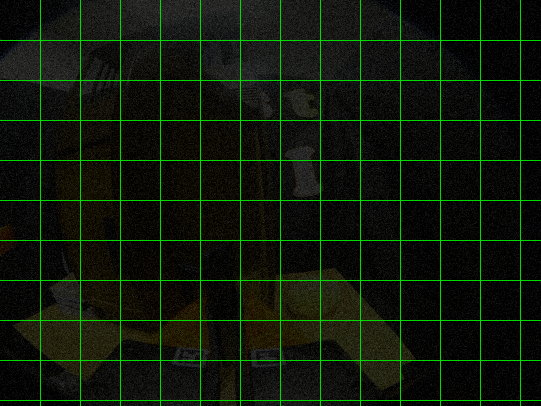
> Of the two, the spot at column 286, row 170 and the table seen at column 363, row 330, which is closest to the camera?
table seen at column 363, row 330
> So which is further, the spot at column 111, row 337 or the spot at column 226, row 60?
spot at column 226, row 60
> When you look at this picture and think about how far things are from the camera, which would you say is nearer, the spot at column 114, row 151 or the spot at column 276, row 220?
spot at column 114, row 151
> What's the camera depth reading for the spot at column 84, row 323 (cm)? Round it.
30
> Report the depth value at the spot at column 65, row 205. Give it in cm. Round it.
31
